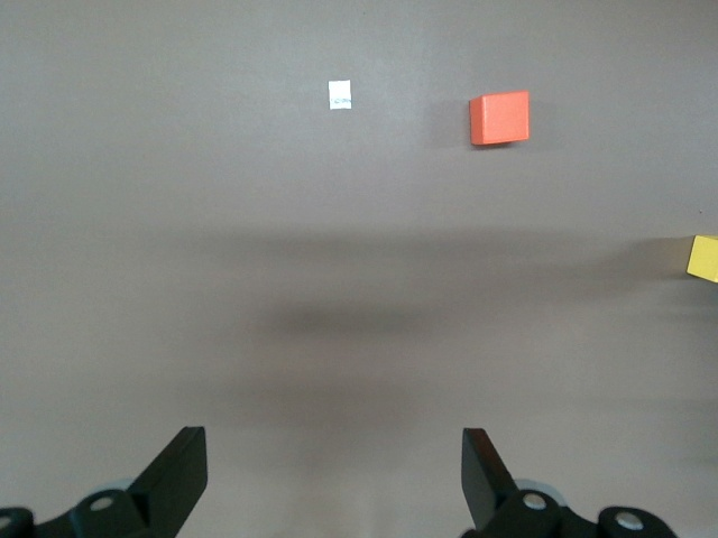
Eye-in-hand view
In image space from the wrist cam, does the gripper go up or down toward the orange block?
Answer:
up
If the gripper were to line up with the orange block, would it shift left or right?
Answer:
right
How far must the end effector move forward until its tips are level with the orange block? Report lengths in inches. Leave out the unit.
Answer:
12.0
